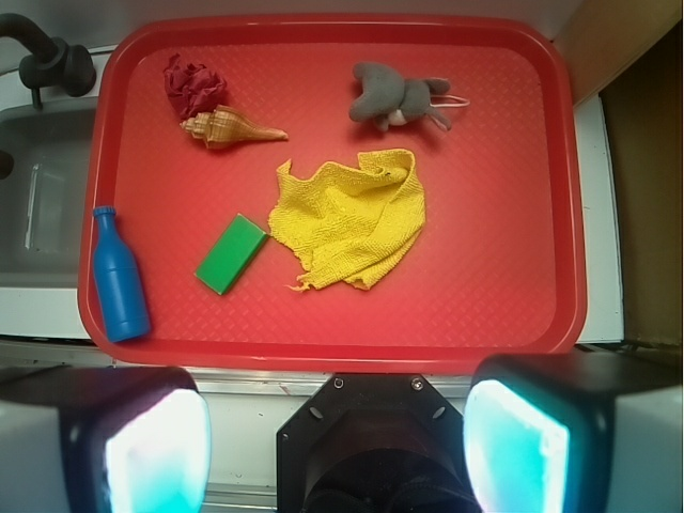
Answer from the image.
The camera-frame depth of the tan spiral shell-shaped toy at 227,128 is 28.6 cm.
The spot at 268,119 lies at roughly 30.6 cm from the camera.
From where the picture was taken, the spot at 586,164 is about 29.8 cm away.
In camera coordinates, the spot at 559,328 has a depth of 27.4 cm.
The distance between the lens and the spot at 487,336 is 28.2 cm.
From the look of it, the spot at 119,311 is 27.1 cm from the camera.
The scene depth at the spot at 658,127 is 24.3 cm.
